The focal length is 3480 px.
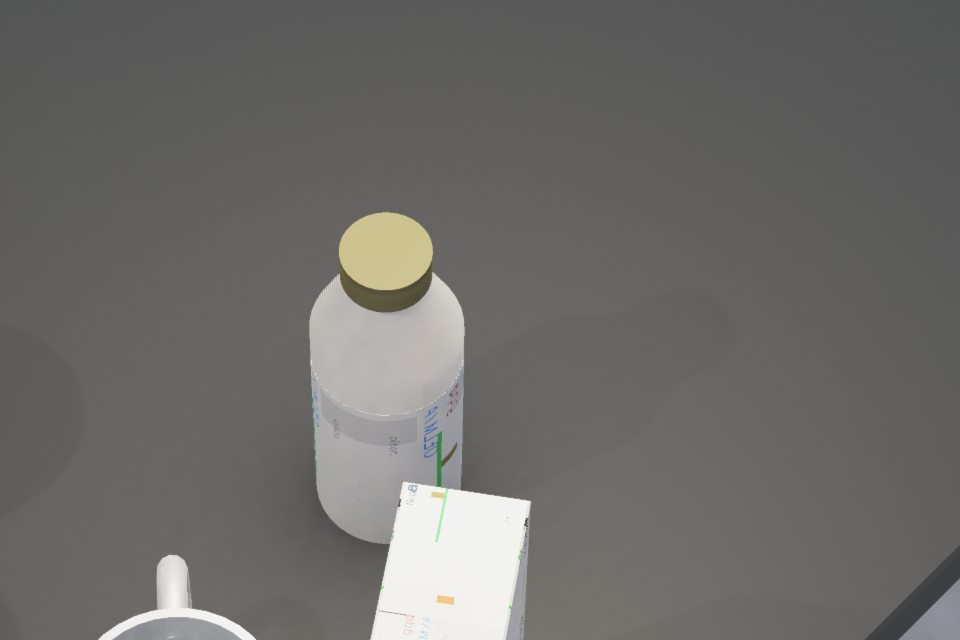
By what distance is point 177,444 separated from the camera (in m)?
1.237

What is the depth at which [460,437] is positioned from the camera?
1194mm

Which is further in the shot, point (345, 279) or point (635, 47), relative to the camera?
point (635, 47)

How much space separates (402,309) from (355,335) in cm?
2.1

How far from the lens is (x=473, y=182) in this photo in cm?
130.2

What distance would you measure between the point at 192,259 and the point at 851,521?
26.1 cm

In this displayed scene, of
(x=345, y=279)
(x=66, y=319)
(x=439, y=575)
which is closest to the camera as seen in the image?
(x=439, y=575)

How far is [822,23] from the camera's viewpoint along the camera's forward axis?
1.346 meters

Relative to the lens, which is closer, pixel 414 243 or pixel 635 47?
pixel 414 243

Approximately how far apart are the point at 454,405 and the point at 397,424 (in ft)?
0.082

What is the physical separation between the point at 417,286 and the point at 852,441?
8.33 inches

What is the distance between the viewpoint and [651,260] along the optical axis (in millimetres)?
1284

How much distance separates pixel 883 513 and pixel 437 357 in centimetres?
19.0

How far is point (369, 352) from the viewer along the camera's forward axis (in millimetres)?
1125

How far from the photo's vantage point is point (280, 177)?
4.271ft

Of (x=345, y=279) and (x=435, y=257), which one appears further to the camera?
(x=435, y=257)

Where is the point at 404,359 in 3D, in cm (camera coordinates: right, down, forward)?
(-2.4, 1.3, 112.6)

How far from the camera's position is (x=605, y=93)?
4.349ft

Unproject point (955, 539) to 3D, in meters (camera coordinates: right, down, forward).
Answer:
(0.167, 0.077, 1.221)

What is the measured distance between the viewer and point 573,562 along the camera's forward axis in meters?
1.214

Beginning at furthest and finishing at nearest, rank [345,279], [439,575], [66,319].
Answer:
[66,319]
[345,279]
[439,575]

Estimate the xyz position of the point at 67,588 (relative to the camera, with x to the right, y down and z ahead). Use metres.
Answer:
(-0.143, 0.093, 1.205)

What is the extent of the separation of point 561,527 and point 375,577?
6.8 centimetres
